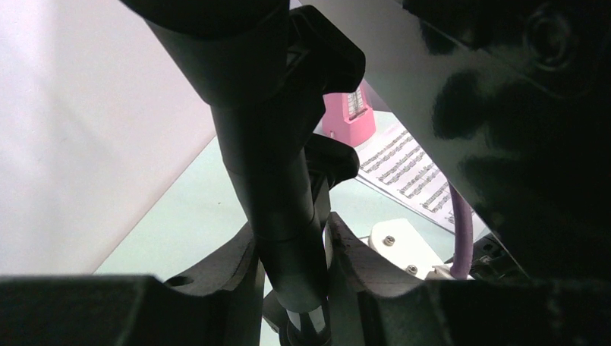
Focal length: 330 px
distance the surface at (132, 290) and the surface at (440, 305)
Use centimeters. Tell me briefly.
3 cm

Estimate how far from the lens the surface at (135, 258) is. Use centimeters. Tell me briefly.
Close to 61 cm.

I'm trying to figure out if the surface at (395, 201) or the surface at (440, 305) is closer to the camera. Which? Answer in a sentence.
The nearer one is the surface at (440, 305).

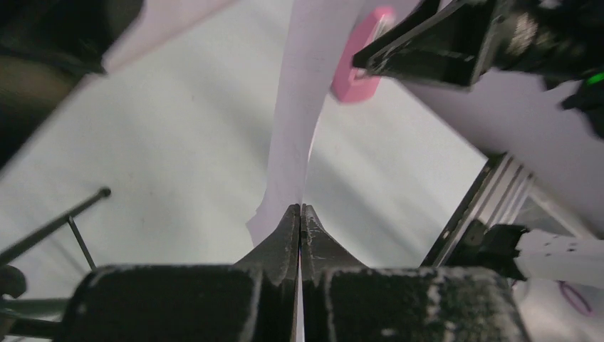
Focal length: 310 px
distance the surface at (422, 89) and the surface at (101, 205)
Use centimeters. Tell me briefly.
73 cm

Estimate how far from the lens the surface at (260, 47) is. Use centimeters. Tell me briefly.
Close to 70 cm.

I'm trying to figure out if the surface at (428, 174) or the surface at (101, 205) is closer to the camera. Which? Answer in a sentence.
The nearer one is the surface at (101, 205).

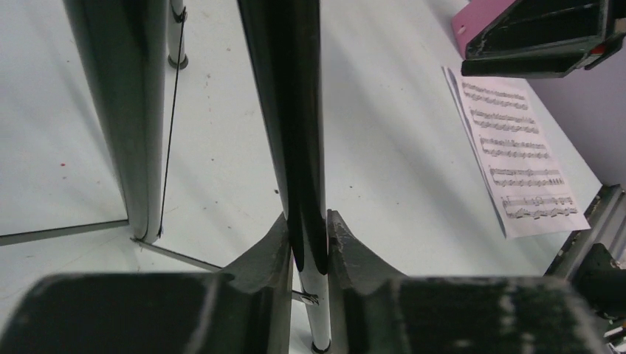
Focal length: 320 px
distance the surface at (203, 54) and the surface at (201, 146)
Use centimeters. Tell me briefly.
11 cm

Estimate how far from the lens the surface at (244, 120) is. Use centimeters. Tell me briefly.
Close to 34 cm.

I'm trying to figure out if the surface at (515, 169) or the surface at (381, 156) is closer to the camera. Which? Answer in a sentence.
The nearer one is the surface at (381, 156).

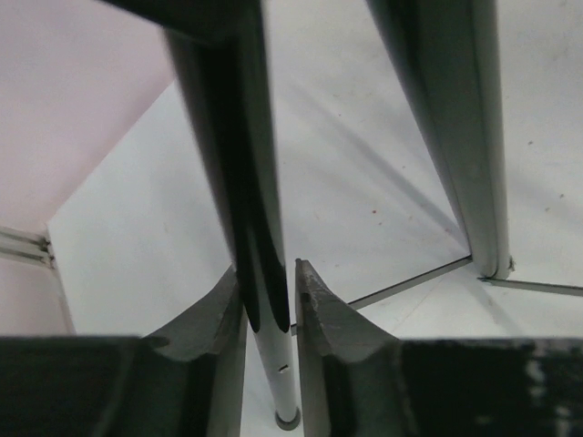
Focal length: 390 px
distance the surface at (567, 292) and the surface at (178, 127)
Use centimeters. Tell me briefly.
40 cm

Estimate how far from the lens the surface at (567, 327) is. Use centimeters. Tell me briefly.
Close to 23 cm.

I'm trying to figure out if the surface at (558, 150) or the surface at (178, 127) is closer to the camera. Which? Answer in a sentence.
The nearer one is the surface at (558, 150).

